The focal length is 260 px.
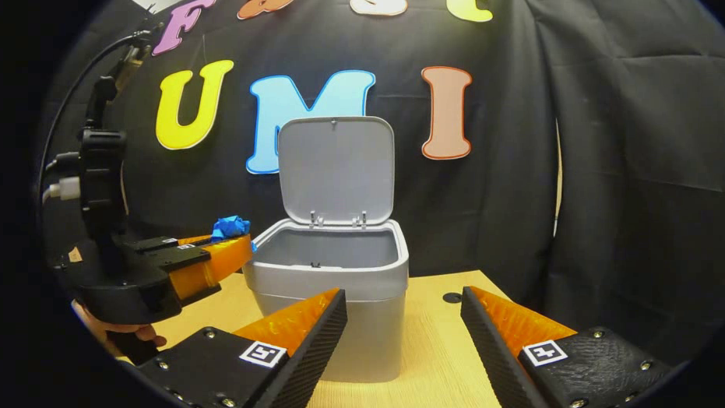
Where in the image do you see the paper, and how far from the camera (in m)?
(230, 226), 0.228 m

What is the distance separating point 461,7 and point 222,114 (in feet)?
2.740

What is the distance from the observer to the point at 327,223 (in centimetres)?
41.5

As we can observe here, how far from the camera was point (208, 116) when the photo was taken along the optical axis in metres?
0.560

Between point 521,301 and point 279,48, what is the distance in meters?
1.211

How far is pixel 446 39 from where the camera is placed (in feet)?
1.772

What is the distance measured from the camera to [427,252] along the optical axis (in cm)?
70.8

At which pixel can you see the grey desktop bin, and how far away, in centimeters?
(370, 330), 25.6 centimeters

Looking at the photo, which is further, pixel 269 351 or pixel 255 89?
pixel 255 89

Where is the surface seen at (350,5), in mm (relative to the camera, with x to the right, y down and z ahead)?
(-75, -678, 518)

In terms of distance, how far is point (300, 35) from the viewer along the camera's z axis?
0.537 m

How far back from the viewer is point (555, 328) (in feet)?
0.240

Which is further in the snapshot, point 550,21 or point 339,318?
point 550,21

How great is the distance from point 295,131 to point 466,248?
623mm

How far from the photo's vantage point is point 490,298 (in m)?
0.117

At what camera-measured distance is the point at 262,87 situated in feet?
1.831

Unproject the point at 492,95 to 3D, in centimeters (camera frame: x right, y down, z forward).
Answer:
(37.1, -36.2, 58.3)

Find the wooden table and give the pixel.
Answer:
[417, 381]

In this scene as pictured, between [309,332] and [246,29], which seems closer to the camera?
[309,332]

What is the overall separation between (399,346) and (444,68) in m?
0.723
